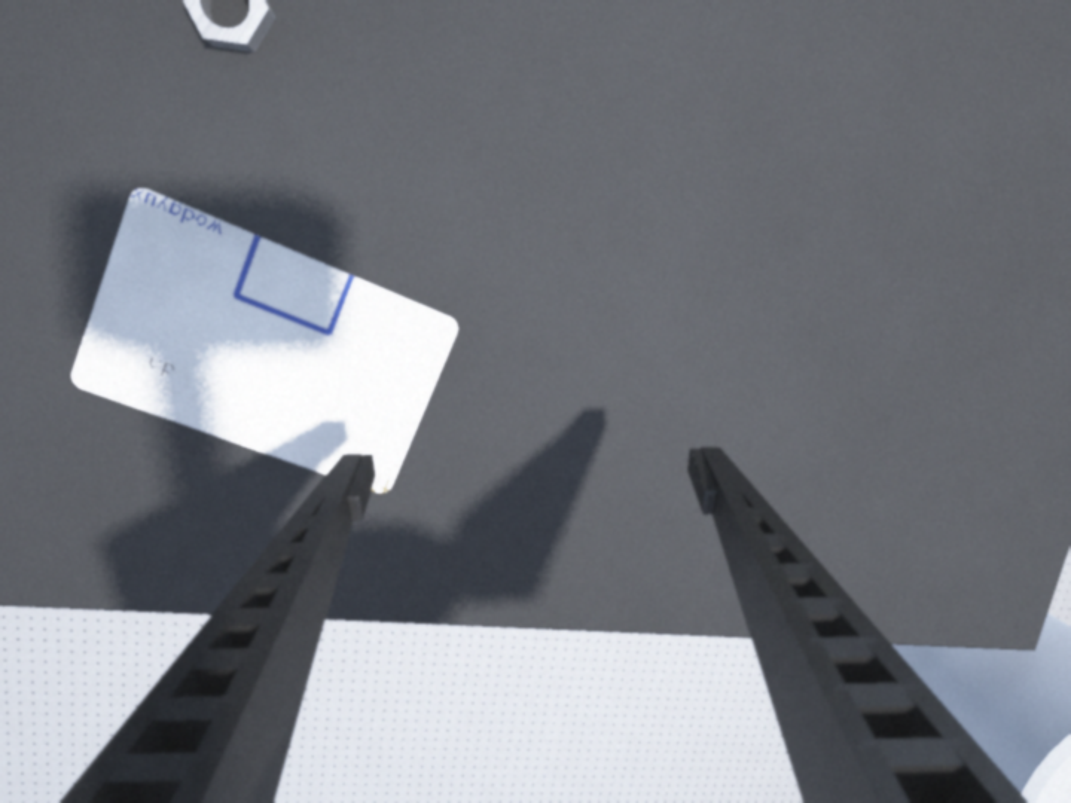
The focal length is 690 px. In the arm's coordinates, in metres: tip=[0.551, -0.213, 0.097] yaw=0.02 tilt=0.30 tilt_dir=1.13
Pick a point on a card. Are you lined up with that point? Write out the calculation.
Card: at (258, 342)
Going straight down, the gripper lands at: (507, 405)
Error right in the image ≈ -0.066 m
Error up in the image ≈ 0.020 m
Image right, in the arm's axes = (cos(yaw), sin(yaw)) = (cos(0.02), sin(0.02)) = (1.000, 0.020)
Image up, in the arm's axes = (-sin(yaw), cos(yaw)) = (-0.020, 1.000)
Move = error right · image right + error up · image up = -0.066 · (1.000, 0.020) + 0.020 · (-0.020, 1.000) = (-0.066, 0.019) m
New position = tip + move = (0.551, -0.213) + (-0.066, 0.019) = (0.485, -0.194) m
Distance to move = √((-0.066)² + 0.019²) = 0.069 m
Lined up (within 0.02 m)? 0.069 ≥ 0.02, so no
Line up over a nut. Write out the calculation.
Nut: at (237, 34)
Going straight down, the gripper lands at: (507, 405)
Error right in the image ≈ -0.061 m
Error up in the image ≈ 0.092 m
Image right, in the arm's axes = (cos(yaw), sin(yaw)) = (cos(0.02), sin(0.02)) = (1.000, 0.020)
Image up, in the arm's axes = (-sin(yaw), cos(yaw)) = (-0.020, 1.000)
Move = error right · image right + error up · image up = -0.061 · (1.000, 0.020) + 0.092 · (-0.020, 1.000) = (-0.063, 0.091) m
New position = tip + move = (0.551, -0.213) + (-0.063, 0.091) = (0.488, -0.122) m
Distance to move = √((-0.063)² + 0.091²) = 0.111 m
Lined up already (within 0.02 m)? 0.111 ≥ 0.02, so no
